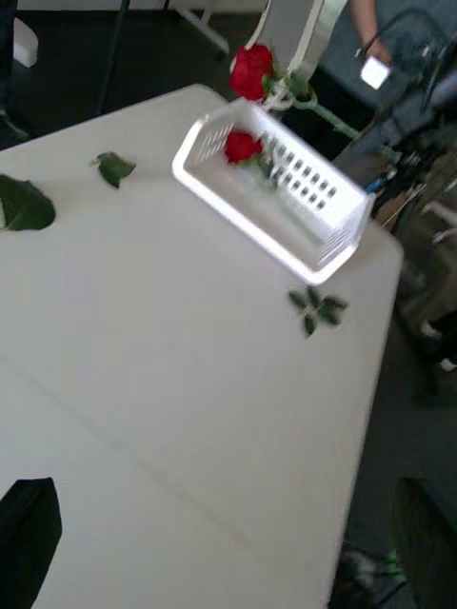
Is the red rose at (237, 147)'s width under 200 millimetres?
yes
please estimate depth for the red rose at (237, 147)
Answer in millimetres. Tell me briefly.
Maybe 808 millimetres.
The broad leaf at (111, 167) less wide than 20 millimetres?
no
